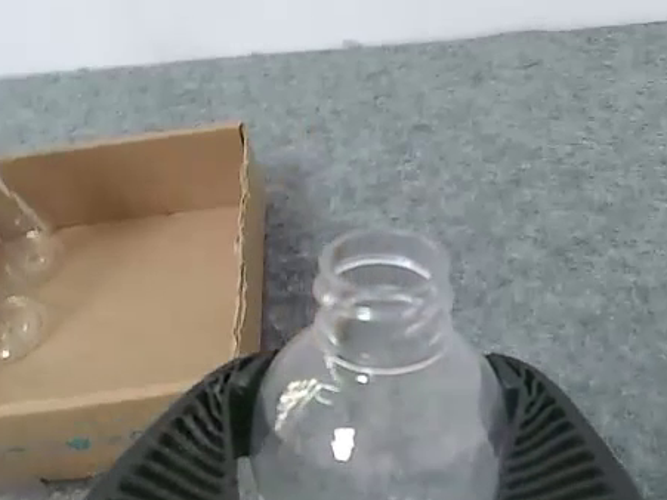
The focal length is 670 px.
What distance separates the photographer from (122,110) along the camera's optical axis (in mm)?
488

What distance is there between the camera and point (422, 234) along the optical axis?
1.165 ft

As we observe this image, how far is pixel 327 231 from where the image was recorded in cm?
36.8

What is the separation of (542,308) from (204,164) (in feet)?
0.647

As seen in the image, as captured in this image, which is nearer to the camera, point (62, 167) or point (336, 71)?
point (62, 167)

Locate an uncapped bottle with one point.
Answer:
[382, 305]

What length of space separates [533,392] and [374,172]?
0.970 feet

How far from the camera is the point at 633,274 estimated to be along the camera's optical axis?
0.316m

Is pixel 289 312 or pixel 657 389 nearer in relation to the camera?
pixel 657 389

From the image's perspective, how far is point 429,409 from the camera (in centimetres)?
10.4

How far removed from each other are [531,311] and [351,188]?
0.432ft

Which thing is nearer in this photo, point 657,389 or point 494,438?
point 494,438

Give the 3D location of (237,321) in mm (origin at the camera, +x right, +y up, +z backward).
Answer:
(-39, -29, -279)

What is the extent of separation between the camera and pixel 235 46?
508 millimetres

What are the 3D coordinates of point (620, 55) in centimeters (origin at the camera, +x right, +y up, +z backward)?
(19.5, 13.2, -43.6)

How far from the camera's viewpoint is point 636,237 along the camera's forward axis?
1.085 ft

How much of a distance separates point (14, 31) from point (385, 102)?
0.305 metres

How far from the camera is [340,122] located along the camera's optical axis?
0.432 m
